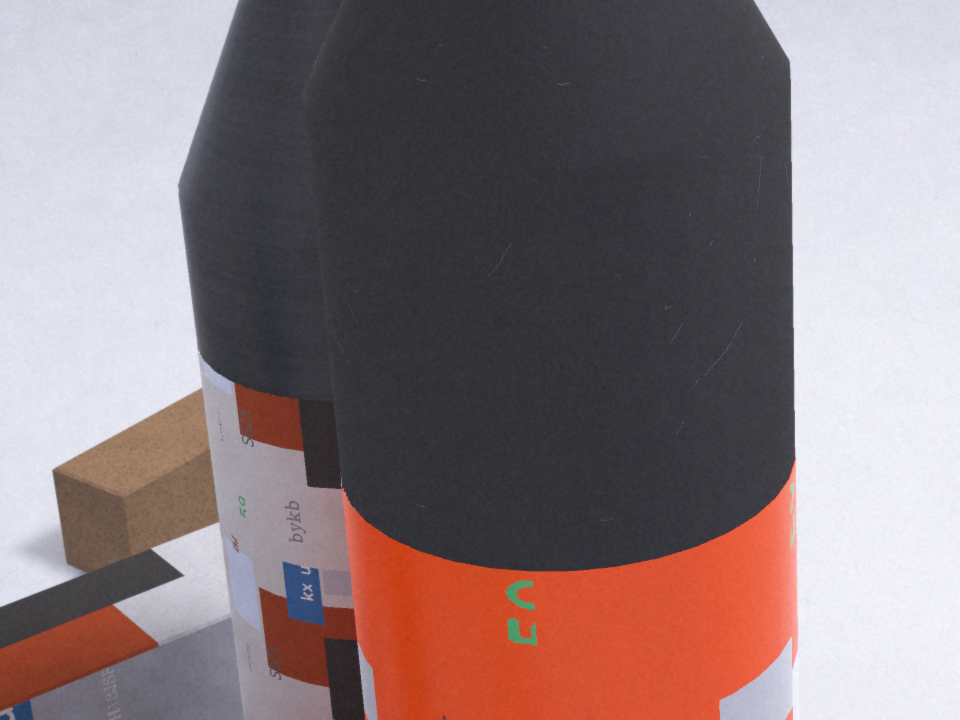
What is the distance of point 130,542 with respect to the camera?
0.753 meters

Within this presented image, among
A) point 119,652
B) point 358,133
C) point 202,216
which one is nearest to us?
point 358,133

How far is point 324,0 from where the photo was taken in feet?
1.692

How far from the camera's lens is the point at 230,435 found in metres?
0.555

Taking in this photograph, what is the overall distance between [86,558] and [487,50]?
0.381 metres

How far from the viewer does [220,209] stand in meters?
0.529

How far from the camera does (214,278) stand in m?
0.537

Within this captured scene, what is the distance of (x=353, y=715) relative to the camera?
570 millimetres

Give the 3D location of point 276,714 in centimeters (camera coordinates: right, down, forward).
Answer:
(-4.6, 8.0, 58.2)

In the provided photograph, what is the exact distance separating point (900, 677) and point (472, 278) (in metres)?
0.302

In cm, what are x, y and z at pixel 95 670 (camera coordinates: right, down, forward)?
(-9.8, 7.9, 65.3)

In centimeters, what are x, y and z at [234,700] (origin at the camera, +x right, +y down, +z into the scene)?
(-6.5, 9.1, 68.3)

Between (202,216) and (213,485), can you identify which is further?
(213,485)

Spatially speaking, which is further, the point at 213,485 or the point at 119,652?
the point at 213,485

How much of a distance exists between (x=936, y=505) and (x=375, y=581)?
13.17 inches

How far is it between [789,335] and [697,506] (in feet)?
0.124

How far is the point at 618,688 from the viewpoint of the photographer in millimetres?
469

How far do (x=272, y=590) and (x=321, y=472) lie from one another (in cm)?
3.6

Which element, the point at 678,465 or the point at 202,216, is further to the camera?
the point at 202,216

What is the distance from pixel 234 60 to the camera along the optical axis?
0.529 meters

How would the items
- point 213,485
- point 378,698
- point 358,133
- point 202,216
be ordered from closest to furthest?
point 358,133
point 378,698
point 202,216
point 213,485

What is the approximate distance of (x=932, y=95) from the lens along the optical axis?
1.086 meters

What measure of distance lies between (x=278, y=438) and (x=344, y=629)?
0.155ft
